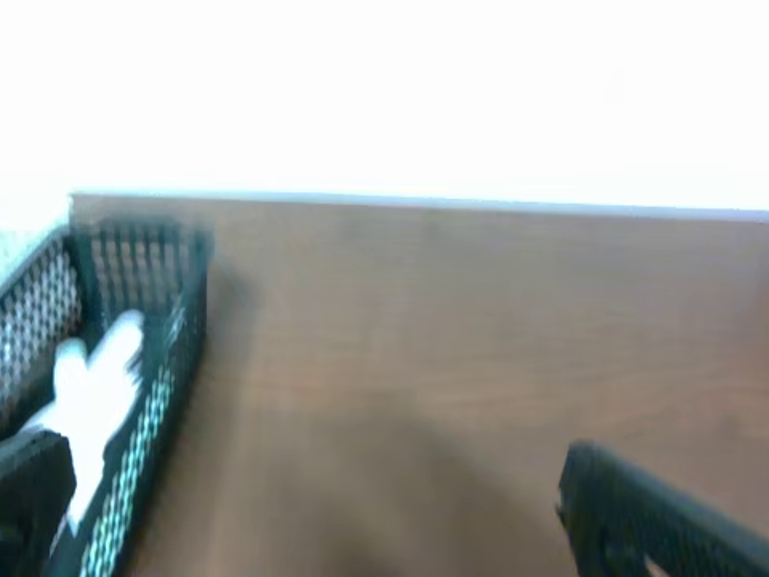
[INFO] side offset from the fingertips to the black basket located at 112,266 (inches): 7 to the left
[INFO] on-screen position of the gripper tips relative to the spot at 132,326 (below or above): below
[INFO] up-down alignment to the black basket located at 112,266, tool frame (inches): 4 down
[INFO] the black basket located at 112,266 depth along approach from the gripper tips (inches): 13
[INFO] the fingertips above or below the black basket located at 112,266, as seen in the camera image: below
